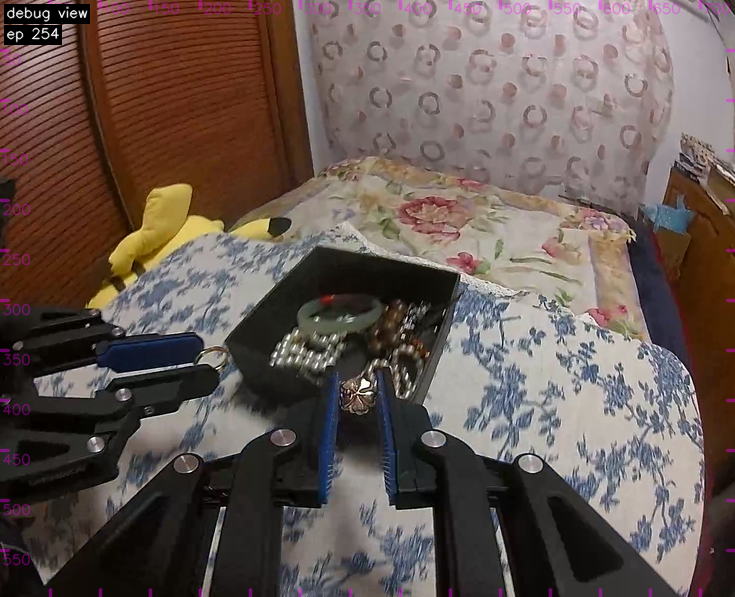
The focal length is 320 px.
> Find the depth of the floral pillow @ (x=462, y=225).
97.6 centimetres
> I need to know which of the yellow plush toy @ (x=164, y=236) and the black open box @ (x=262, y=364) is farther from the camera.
the yellow plush toy
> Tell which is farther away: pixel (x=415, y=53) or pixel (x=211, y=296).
pixel (x=415, y=53)
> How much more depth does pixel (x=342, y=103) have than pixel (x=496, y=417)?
167.4 centimetres
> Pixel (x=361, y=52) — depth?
157.4 centimetres
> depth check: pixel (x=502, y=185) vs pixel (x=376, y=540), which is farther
pixel (x=502, y=185)
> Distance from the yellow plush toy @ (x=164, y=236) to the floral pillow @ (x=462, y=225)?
85.2 centimetres
